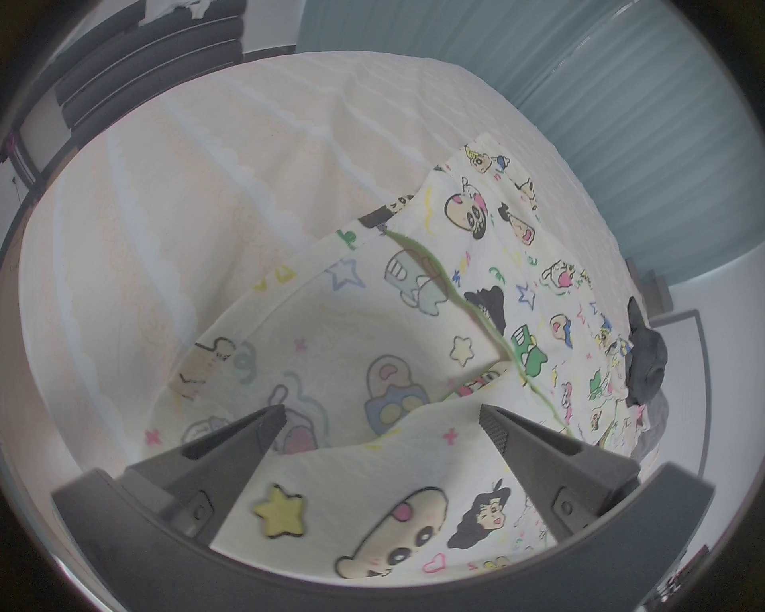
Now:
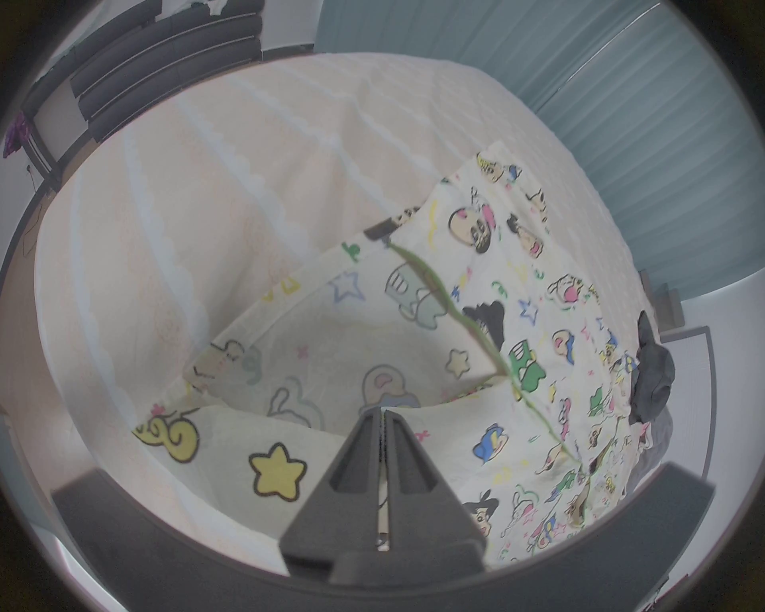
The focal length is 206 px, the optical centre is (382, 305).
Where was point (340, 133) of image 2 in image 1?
[329, 125]
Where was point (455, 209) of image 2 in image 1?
[450, 195]
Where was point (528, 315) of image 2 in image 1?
[526, 300]
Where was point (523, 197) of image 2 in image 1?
[513, 186]
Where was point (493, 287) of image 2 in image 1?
[491, 273]
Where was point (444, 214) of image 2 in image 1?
[439, 200]
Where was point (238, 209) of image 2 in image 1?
[226, 199]
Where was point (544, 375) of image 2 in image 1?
[546, 360]
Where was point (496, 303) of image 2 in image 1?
[495, 288]
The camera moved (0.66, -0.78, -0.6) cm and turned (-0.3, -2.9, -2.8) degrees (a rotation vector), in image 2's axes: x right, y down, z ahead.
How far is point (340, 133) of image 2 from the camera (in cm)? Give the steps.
In image 1: (329, 125)
Lens distortion: too large to triangulate
Estimated depth ≈ 15.8 cm
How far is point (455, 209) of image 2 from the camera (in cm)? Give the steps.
In image 1: (450, 195)
Lens distortion: too large to triangulate
Estimated depth ≈ 14.0 cm
